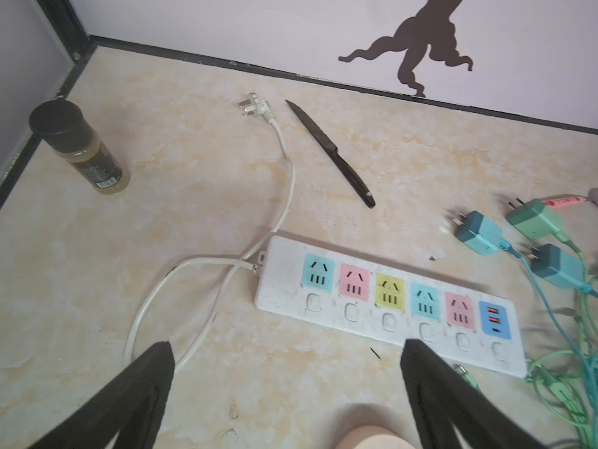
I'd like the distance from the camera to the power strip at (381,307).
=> Approximately 283 millimeters
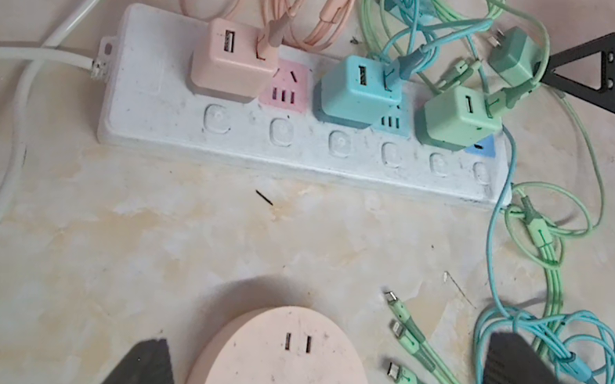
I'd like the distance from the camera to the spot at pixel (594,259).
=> Approximately 493 millimeters
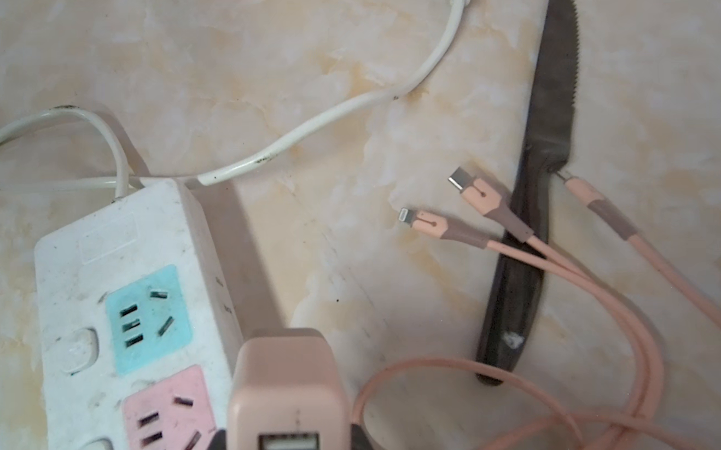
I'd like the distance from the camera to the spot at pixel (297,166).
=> Approximately 199 millimeters
